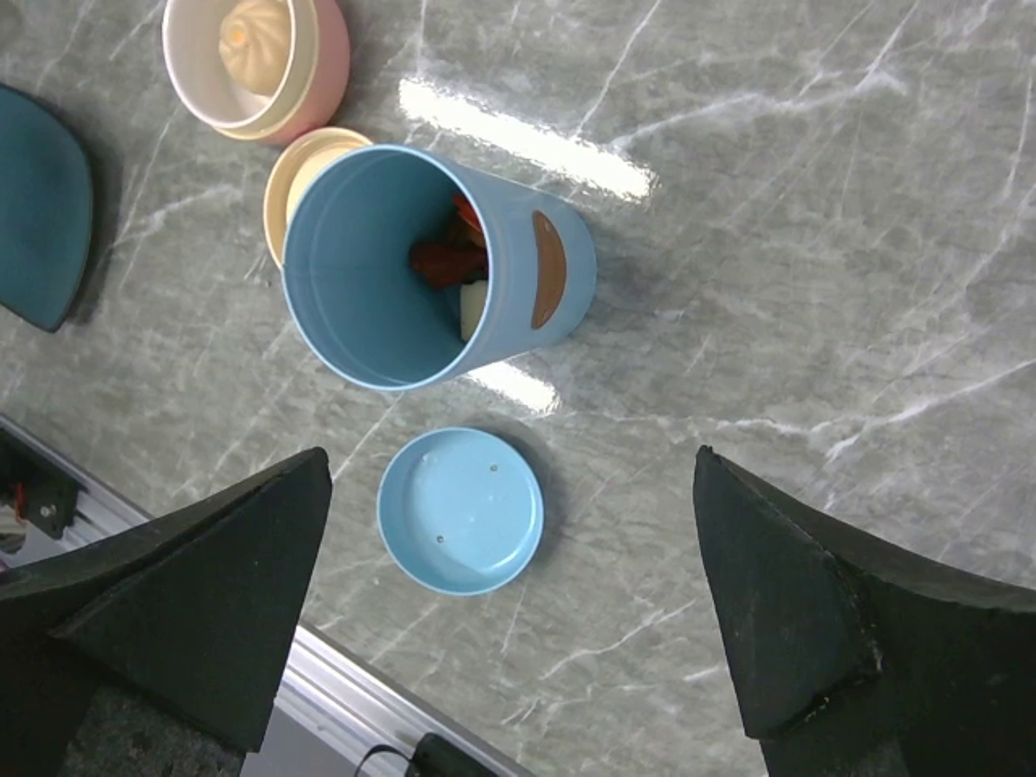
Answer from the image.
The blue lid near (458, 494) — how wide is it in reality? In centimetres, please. 11.1
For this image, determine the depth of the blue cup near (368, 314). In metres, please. 0.337
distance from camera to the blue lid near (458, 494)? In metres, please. 0.442
